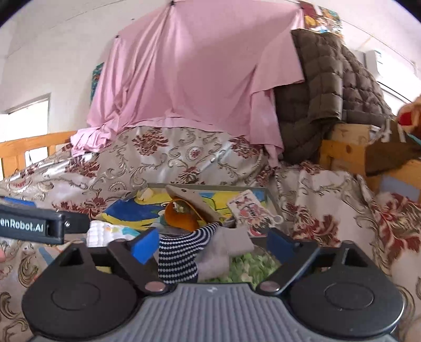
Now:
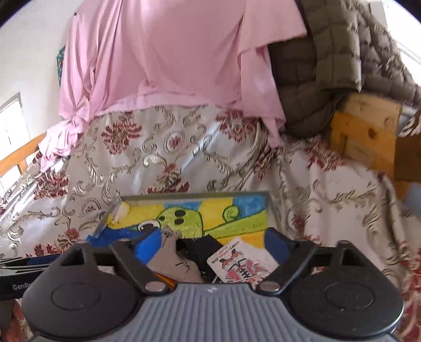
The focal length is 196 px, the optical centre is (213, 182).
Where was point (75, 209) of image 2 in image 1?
[102, 188]
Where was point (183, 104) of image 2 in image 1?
[202, 129]
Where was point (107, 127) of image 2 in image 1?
[137, 136]
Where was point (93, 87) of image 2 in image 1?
[124, 104]
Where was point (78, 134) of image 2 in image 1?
[107, 139]
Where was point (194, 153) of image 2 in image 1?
[211, 160]
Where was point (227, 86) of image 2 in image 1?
[238, 123]
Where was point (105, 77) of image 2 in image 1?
[137, 98]
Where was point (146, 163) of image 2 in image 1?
[170, 165]
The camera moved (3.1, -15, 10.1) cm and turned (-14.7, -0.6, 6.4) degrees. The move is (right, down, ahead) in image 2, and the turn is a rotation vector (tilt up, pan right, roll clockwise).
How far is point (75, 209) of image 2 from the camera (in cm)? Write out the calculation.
Match in image 1: (102, 188)
Lens distortion: too large to triangulate
Depth by eye ≈ 41.2 cm
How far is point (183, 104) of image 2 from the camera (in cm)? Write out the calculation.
Match in image 1: (202, 129)
Lens distortion: too large to triangulate
Depth by eye ≈ 61.5 cm
